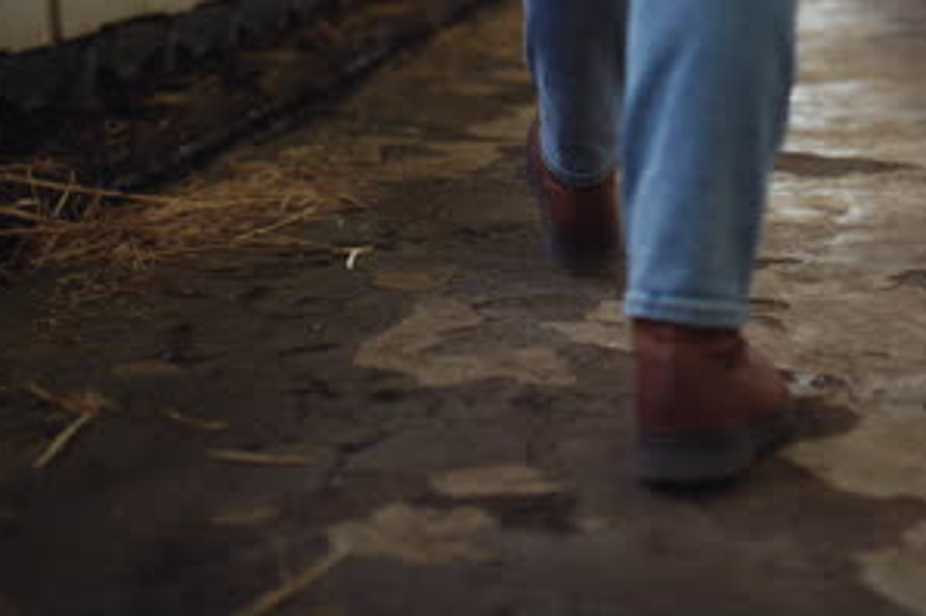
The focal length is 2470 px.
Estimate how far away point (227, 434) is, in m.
2.669
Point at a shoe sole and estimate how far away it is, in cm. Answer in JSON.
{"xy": [707, 453], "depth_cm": 252.0}
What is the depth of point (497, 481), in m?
2.541
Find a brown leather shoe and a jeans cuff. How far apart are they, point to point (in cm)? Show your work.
Brown leather shoe: pixel (704, 403), depth ≈ 252.0 cm
Jeans cuff: pixel (685, 311), depth ≈ 249.1 cm
Gap in the image plane ≈ 9.8 cm
Depth gap = 252.0 - 249.1 = 2.9 cm
Total distance = sqrt(gap in the image plane^2 + depth gap^2) = sqrt(9.8^2 + 2.9^2) = 10.2 cm
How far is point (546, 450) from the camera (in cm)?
263.1
